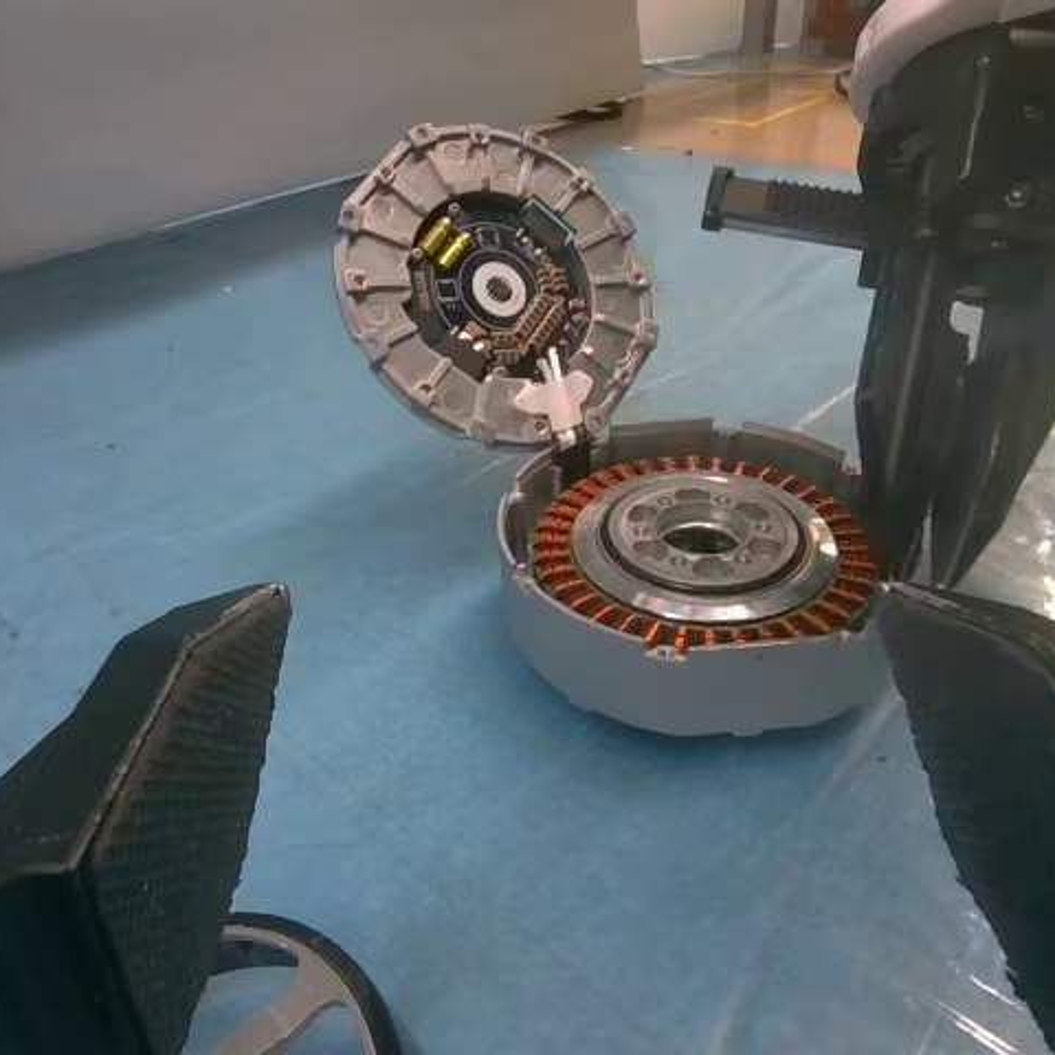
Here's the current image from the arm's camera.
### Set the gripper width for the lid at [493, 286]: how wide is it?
about 0.086 m

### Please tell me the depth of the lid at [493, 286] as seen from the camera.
about 0.228 m

